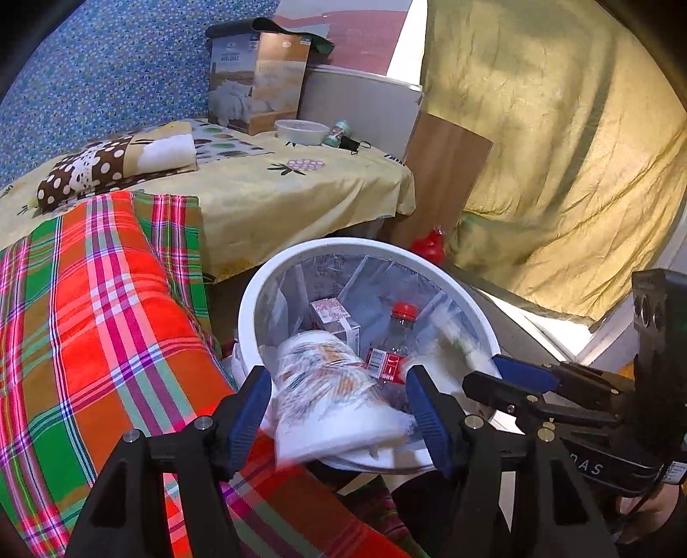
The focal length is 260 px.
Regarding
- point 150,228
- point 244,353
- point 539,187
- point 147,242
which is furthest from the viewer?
point 539,187

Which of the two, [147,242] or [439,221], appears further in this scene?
[439,221]

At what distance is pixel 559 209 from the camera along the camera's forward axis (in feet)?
2.260

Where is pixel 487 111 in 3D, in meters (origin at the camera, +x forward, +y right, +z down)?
(0.671, 0.536, -0.697)

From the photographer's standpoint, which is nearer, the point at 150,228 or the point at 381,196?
the point at 150,228

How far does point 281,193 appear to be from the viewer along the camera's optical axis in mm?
565

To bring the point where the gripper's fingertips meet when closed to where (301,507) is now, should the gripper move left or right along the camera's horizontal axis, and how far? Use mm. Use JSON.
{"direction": "left", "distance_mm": 21}

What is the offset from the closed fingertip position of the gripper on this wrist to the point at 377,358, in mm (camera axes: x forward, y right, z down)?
(160, 40, 29)

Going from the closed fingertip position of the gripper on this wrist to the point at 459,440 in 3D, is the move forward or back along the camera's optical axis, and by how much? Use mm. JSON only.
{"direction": "back", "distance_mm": 62}

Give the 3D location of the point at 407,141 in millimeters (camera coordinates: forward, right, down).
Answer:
(872, 258, -620)

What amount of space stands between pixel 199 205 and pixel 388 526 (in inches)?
22.22

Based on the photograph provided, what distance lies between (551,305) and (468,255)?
1.475ft

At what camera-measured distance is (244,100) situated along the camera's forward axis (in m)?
0.824

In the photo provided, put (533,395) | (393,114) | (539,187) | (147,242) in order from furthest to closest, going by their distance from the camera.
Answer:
(393,114)
(539,187)
(147,242)
(533,395)

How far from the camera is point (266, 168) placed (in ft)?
2.066

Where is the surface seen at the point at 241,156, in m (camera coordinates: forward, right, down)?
(0.682, -0.305, -0.444)

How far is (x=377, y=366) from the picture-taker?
286 millimetres

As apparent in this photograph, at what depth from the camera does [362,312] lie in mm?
349

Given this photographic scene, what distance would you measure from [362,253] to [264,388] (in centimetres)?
22.9

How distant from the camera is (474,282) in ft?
3.342

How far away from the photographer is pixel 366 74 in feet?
2.651

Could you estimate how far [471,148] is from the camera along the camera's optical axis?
2.424 feet

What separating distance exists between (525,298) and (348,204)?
833 mm

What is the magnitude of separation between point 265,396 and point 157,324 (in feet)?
0.377

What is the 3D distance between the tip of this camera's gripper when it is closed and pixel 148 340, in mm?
134

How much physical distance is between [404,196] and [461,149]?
0.947ft

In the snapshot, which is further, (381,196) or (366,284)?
(381,196)
